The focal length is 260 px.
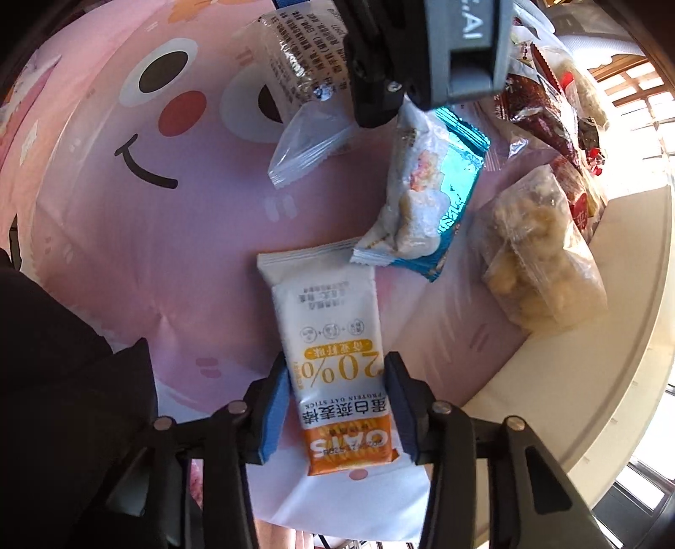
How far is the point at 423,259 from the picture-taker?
0.101 m

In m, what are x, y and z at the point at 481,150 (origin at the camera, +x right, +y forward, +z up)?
(0.063, 0.088, 0.061)

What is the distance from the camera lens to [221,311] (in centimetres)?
11.5

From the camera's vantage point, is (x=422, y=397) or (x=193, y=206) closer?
(x=422, y=397)

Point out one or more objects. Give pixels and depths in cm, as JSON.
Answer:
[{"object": "teal packet", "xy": [435, 190], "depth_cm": 8.8}]

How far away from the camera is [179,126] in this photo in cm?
10.0

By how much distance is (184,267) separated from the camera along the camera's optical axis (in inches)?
4.35

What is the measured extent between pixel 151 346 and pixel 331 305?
4.13 inches

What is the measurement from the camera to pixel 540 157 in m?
0.118

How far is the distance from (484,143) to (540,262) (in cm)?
5.9

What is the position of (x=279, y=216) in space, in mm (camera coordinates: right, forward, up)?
(-27, 112, 34)

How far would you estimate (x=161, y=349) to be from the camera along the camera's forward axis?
114mm

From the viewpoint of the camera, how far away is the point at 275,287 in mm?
104

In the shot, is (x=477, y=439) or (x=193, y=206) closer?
(x=477, y=439)

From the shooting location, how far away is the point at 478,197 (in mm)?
118

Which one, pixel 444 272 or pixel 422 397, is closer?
pixel 422 397

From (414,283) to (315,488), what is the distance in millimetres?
143

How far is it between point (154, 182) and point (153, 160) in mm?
14
